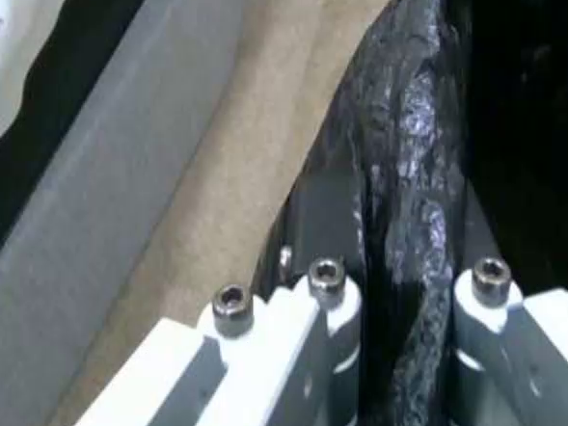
camera to the surface at (188, 407) distance pls
(in inches) Just the number.
Answer:
3.1
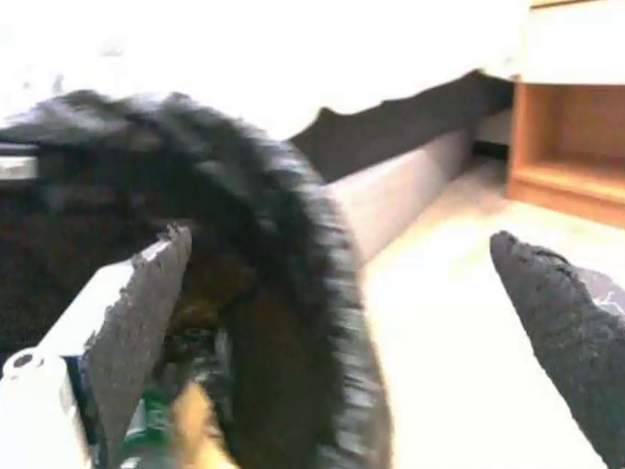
camera to the surface at (544, 451) distance pls
(in inches) Just the number.
Answer:
19.2
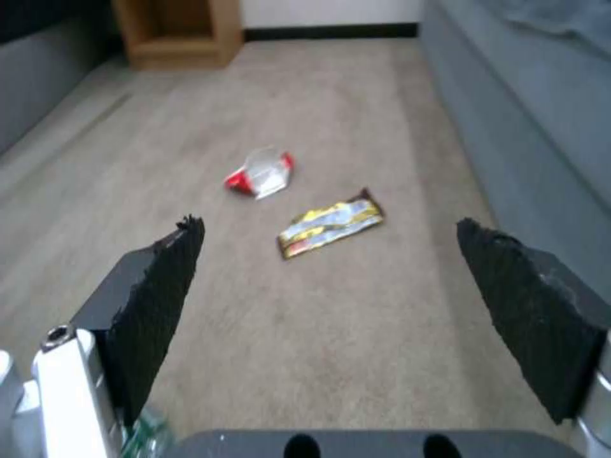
camera to the surface at (401, 169) distance pls
(in inches) Just the number.
Answer:
28.5
